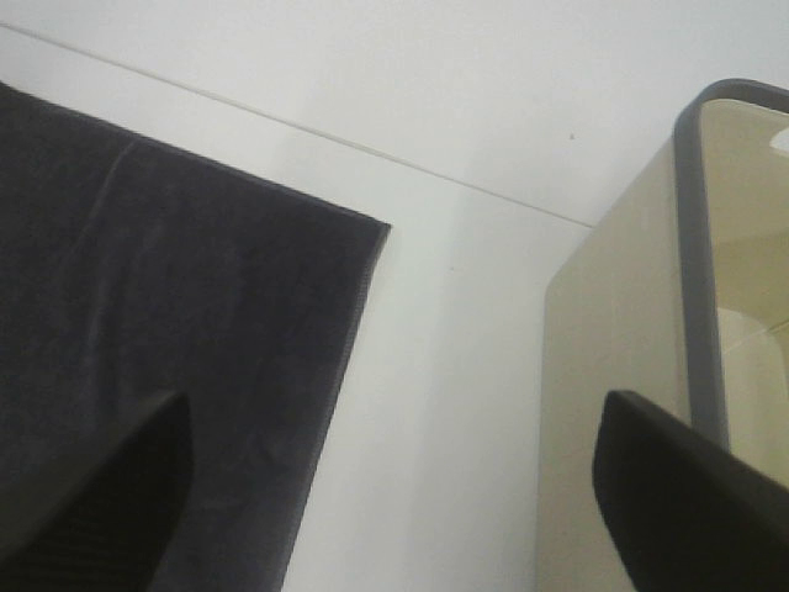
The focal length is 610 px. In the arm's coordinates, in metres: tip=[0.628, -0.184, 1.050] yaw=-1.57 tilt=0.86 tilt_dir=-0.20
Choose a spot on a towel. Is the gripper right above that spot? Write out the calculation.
Towel: at (149, 347)
Spot straight below the gripper: (271, 542)
Error right in the picture ≈ -0.089 m
Error up in the picture ≈ 0.116 m
Picture right, in the arm's axes = (cos(yaw), sin(yaw)) = (cos(-1.57), sin(-1.57)) = (0.001, -1.000)
Picture up, in the arm's axes = (-sin(yaw), cos(yaw)) = (1.000, 0.001)
Move = error right * picture right + error up * picture up = -0.089 * (0.001, -1.000) + 0.116 * (1.000, 0.001) = (0.116, 0.089) m
Target = tip + move = (0.628, -0.184) + (0.116, 0.089) = (0.744, -0.095) m
Distance to move = sqrt(0.116^2 + 0.089^2) = 0.146 m
Lined up (within 0.02 m)? 0.146 >= 0.02, so no
